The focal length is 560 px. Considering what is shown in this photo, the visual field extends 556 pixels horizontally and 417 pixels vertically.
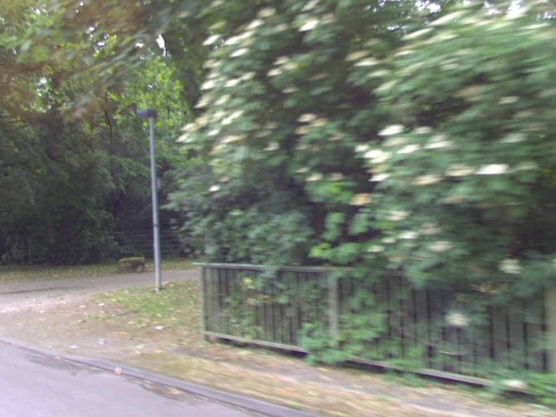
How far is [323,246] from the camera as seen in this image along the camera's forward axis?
216 inches

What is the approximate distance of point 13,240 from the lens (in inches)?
867

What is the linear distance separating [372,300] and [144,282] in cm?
1105

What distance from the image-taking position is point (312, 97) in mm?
5176

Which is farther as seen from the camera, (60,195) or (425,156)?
(60,195)

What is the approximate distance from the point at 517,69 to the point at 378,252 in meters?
1.79

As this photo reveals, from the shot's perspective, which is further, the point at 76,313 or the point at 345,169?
the point at 76,313

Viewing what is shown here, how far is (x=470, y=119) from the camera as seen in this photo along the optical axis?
4.49 m

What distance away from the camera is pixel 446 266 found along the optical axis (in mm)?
4468

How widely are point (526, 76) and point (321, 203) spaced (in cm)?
254

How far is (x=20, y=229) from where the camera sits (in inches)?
866

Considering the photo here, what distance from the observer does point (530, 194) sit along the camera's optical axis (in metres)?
4.07

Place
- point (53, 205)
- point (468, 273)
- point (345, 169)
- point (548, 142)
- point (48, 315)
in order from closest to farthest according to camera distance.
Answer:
1. point (548, 142)
2. point (468, 273)
3. point (345, 169)
4. point (48, 315)
5. point (53, 205)

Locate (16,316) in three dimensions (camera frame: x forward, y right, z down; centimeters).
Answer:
(982, -463, 187)

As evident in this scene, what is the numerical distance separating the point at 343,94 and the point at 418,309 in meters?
2.14

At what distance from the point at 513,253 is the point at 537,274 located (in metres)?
0.23

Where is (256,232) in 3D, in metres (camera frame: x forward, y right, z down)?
(5.60, -0.22, 0.23)

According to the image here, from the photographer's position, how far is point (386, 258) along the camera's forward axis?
16.3 ft

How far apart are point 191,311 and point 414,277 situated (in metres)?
4.99

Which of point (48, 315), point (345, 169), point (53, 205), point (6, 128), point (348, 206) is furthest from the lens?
point (53, 205)

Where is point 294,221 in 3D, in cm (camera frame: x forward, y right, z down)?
(543, 16, 12)

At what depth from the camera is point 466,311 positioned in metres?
5.01

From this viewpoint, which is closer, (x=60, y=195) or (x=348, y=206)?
(x=348, y=206)
